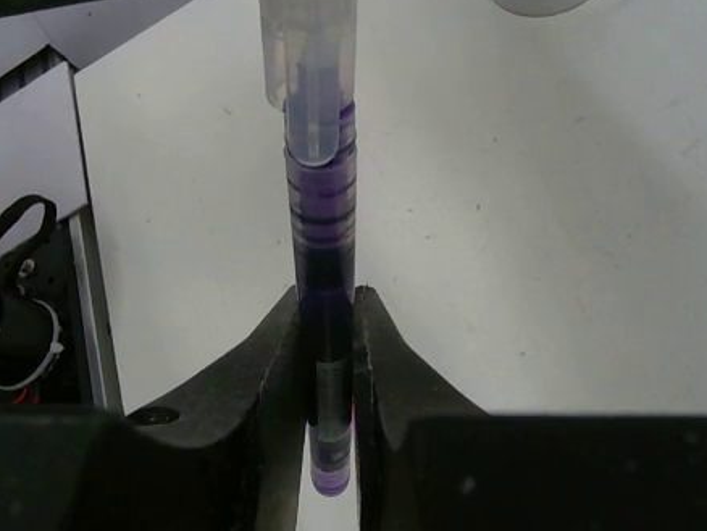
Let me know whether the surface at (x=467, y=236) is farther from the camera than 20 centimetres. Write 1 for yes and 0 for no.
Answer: 1
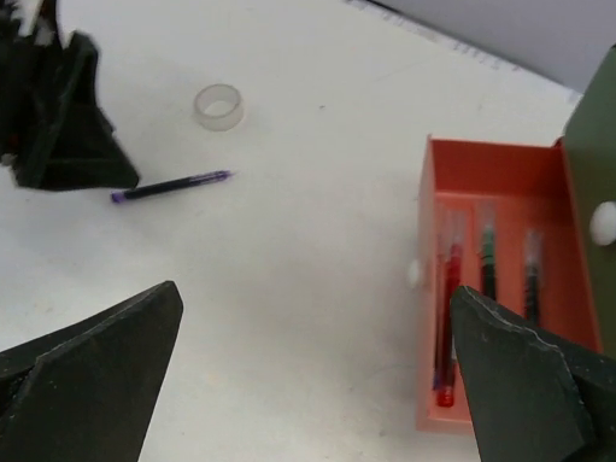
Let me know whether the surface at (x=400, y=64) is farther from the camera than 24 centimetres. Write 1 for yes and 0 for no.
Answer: 1
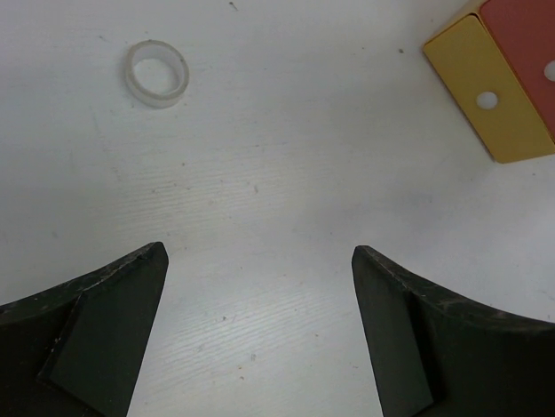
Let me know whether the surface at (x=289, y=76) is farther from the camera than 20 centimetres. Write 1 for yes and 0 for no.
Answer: 1
